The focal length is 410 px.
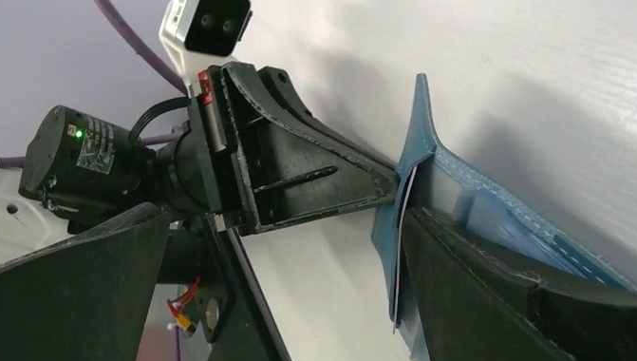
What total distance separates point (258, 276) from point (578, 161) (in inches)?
10.74

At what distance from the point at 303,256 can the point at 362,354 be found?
3.50 inches

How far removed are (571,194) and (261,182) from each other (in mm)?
146

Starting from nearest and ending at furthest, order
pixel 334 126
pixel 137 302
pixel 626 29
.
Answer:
pixel 137 302 < pixel 626 29 < pixel 334 126

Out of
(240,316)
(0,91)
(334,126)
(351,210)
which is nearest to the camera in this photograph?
(351,210)

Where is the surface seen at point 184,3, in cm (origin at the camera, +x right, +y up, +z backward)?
(-7.8, 10.3, -22.9)

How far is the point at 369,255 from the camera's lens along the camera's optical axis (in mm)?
258

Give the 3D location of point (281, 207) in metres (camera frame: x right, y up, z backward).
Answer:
(-0.021, -0.015, -0.230)

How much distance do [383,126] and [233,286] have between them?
0.229m

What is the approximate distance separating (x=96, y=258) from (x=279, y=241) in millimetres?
257

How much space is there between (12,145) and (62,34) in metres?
0.190

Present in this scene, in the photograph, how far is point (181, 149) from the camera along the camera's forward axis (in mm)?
259

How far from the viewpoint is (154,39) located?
0.600 meters

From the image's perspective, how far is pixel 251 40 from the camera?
46.6 centimetres

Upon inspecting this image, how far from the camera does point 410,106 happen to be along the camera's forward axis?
247 millimetres

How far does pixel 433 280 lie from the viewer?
0.400 feet

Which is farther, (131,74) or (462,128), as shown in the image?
(131,74)

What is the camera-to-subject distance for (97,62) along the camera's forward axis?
0.583 m

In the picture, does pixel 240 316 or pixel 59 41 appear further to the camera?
pixel 59 41

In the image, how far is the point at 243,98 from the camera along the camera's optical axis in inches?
9.24

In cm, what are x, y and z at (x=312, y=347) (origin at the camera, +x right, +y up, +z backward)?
(-0.4, -11.7, -29.1)

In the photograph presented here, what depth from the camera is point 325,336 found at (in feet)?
0.923
